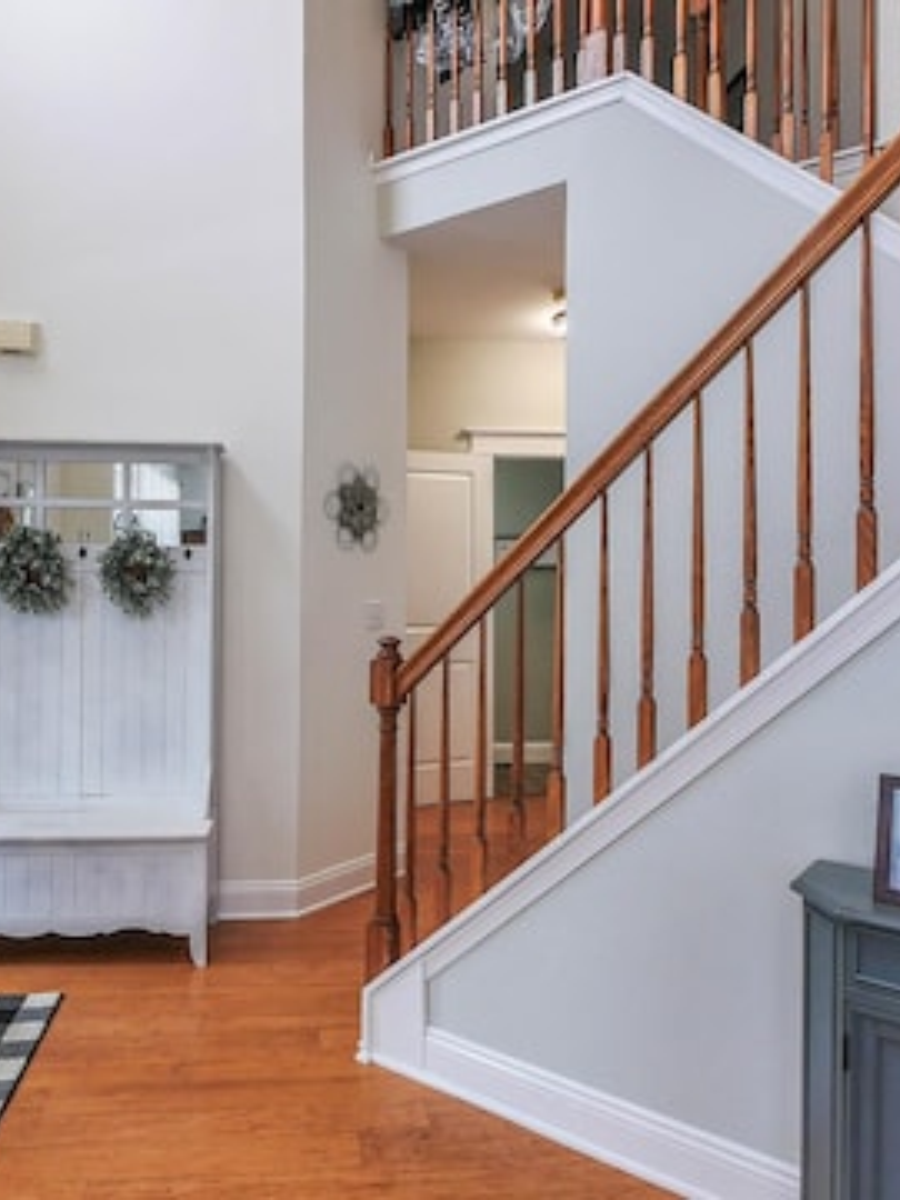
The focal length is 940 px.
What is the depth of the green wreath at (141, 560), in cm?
336.9
